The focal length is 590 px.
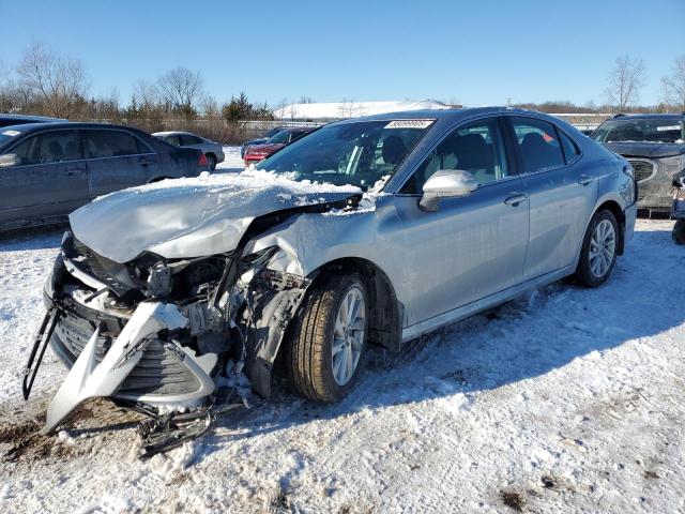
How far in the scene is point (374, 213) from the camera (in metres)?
3.28

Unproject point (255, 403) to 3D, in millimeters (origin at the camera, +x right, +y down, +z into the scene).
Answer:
(-478, 800, 3236)

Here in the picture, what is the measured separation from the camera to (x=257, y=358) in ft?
9.32

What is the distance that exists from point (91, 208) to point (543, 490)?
9.15ft

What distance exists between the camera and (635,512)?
7.86 ft

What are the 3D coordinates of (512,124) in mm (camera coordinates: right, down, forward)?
(1278, -995, 4449)

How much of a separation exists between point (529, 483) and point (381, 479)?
64cm

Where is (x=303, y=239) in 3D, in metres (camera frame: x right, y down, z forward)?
(-0.19, -0.09, 2.92)

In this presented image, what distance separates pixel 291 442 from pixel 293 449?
0.06 meters

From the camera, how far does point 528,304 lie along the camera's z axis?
492cm

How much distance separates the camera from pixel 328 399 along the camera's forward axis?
3.12 metres

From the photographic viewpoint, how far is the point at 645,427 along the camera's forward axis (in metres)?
3.06

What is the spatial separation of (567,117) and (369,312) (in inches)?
1770

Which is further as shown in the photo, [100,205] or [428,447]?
[100,205]

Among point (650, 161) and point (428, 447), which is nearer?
point (428, 447)

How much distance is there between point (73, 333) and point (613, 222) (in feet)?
15.2

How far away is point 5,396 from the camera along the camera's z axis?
3344 millimetres

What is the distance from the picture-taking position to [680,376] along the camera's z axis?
12.0ft

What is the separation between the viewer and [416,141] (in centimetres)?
377

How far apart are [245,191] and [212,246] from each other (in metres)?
0.51

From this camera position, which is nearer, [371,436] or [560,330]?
[371,436]

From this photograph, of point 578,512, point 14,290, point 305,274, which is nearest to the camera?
point 578,512

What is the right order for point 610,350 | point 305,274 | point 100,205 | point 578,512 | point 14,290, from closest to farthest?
point 578,512 → point 305,274 → point 100,205 → point 610,350 → point 14,290
